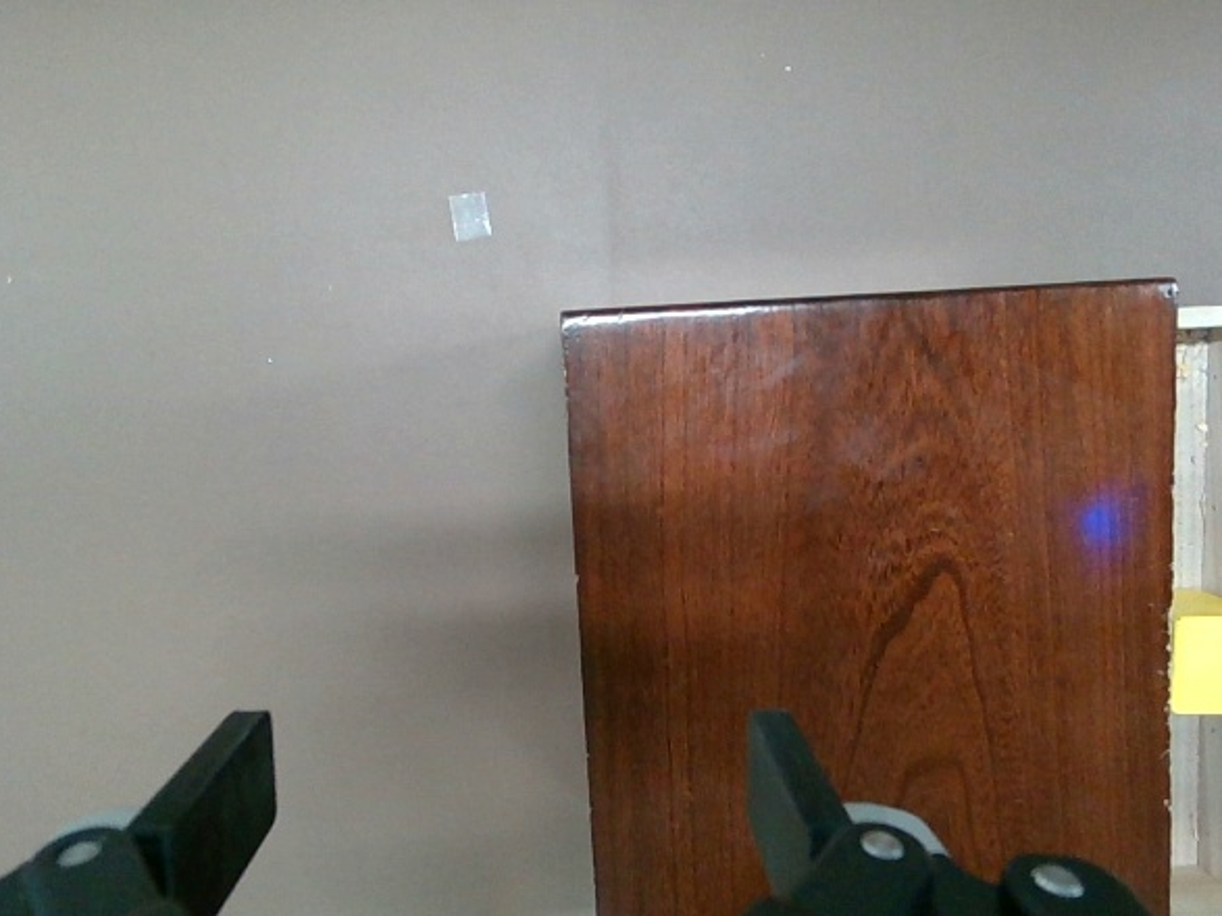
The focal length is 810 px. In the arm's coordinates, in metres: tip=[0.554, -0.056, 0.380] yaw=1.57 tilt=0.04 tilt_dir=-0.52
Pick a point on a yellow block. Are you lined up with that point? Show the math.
Yellow block: pixel (1191, 698)
Going straight down, the gripper lands at: (558, 449)
Error right in the image ≈ 0.306 m
Error up in the image ≈ -0.100 m
Image right, in the arm's axes = (cos(yaw), sin(yaw)) = (cos(1.57), sin(1.57)) = (0.001, 1.000)
Image up, in the arm's axes = (-sin(yaw), cos(yaw)) = (-1.000, 0.001)
Move = error right × image right + error up × image up = 0.306 × (0.001, 1.000) + (-0.100) × (-1.000, 0.001) = (0.100, 0.306) m
New position = tip + move = (0.554, -0.056) + (0.100, 0.306) = (0.654, 0.250) m
Distance to move = √(0.100² + 0.306²) = 0.322 m
Lined up (within 0.02 m)? 0.322 ≥ 0.02, so no
